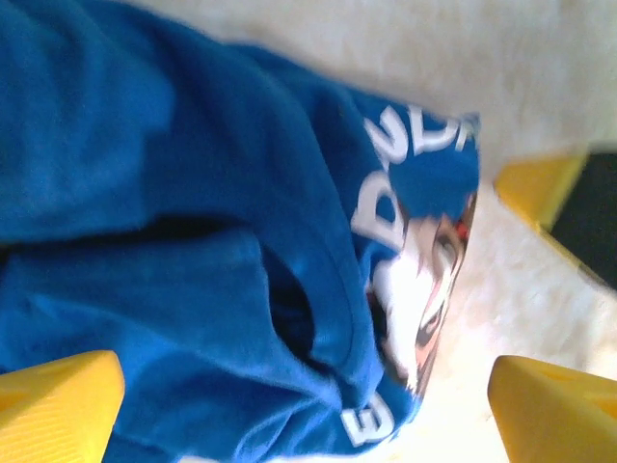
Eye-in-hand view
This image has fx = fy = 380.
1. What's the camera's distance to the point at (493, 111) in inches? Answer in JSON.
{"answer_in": 10.6}
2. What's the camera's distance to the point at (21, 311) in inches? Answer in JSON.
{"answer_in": 5.1}
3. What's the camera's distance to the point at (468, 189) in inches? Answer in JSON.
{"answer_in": 8.5}
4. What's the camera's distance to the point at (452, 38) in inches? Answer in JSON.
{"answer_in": 9.6}
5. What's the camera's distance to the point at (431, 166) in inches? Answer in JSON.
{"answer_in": 8.0}
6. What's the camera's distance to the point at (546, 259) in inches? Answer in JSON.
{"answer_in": 12.9}
